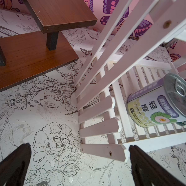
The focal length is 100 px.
gap between jaw tips and the pale can near 161,102, in m? Just the number.
Answer:
0.146
